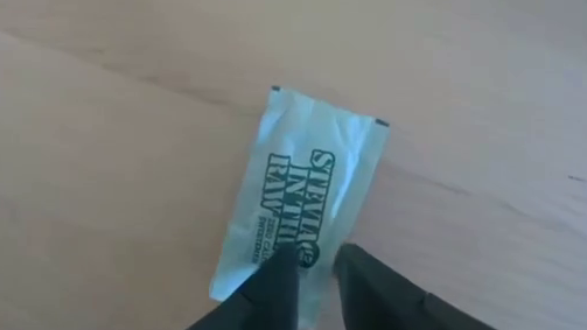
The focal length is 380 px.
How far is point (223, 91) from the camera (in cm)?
9.9
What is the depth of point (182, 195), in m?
0.10
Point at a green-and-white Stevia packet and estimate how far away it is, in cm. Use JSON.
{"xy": [295, 210], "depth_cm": 10.0}
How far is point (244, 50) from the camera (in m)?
0.10
